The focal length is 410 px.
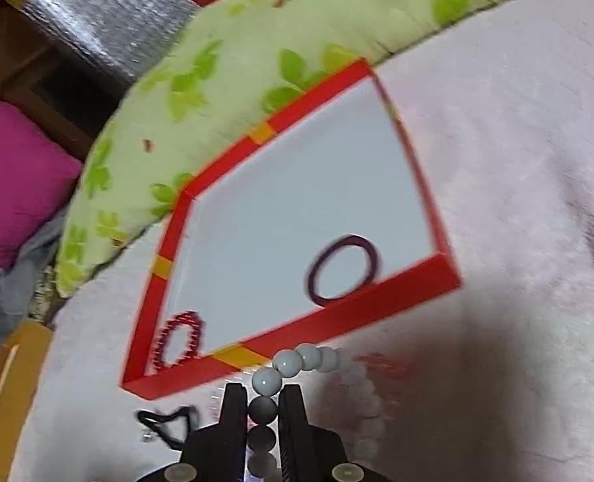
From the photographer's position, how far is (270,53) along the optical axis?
1.357 ft

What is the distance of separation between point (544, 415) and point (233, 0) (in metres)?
0.710

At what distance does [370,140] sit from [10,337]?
79.7 cm

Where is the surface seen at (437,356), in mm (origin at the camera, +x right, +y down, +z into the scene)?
(67, 53, 179)

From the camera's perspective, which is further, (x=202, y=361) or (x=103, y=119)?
(x=103, y=119)

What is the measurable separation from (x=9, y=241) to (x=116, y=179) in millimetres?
516

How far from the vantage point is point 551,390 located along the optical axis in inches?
5.27

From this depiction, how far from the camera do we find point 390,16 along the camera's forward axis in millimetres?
365

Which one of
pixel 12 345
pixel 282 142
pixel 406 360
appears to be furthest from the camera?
pixel 12 345

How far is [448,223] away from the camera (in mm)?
226

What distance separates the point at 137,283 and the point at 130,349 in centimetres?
17.4

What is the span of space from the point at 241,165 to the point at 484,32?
0.298 metres

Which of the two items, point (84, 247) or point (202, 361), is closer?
point (202, 361)

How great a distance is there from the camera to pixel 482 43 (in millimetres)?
315

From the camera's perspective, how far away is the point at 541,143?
0.215 metres

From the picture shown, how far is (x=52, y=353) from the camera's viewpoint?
580mm

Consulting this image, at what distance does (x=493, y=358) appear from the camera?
160 mm

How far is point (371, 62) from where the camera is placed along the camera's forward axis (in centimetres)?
40.3

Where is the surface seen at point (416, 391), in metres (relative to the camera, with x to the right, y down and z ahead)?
(0.057, 0.068, 0.174)

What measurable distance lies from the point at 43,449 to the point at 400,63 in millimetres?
623

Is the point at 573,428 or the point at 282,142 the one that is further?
the point at 282,142

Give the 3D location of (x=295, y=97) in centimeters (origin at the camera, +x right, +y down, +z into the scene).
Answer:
(0.1, -15.9, 43.1)

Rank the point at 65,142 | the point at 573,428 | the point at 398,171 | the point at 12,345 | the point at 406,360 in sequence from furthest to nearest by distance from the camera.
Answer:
1. the point at 65,142
2. the point at 12,345
3. the point at 398,171
4. the point at 406,360
5. the point at 573,428
